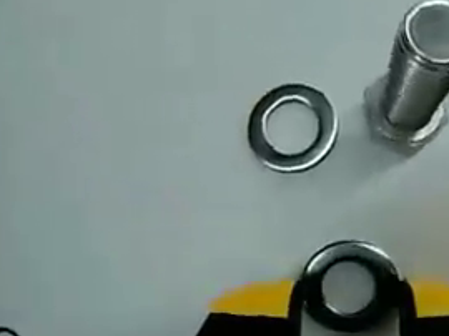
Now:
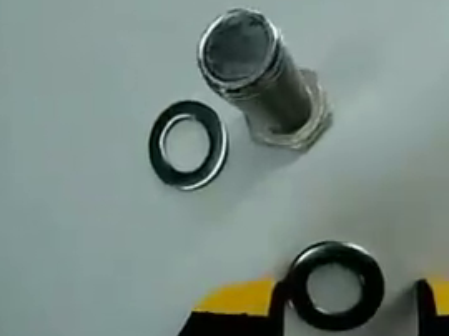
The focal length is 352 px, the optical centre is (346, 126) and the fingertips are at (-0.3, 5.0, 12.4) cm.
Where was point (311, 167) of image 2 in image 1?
[419, 168]
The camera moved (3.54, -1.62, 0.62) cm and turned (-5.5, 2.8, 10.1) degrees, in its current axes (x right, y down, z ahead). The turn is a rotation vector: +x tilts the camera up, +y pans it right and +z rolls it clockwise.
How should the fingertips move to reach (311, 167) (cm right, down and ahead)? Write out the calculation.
In image 1: (419, 168)
Lens distortion: small
Corrected for the turn = (419, 168) rotated by (5.5, -2.8, -10.1) degrees = (404, 122)
Parallax in x = 404 − 311 = 93 px
Pixels from centre = 404 − 346 = 58 px
Depth = (focal length × move right − pixels from centre × move ahead) ÷ parallax = (352 × 3.54 − 58 × 0.62) ÷ 93 = (1246.08 − 35.96) ÷ 93 = 1210.12 ÷ 93 = 13.0 cm
Right of the camera = (x − centre x) × depth ÷ focal length = (311 − 346) × 13.0 ÷ 352 = -1.3 cm
Down from the camera = (y − centre y) × depth ÷ focal length = (167 − 126) × 13.0 ÷ 352 = 1.5 cm
From the fingertips = (right, down, depth) − fingertips = (-1.3, 1.5, 13.0) − (-0.3, 5.0, 12.4) = (-1.0, -3.5, 0.6) cm
Would the fingertips close on that exact spot? no
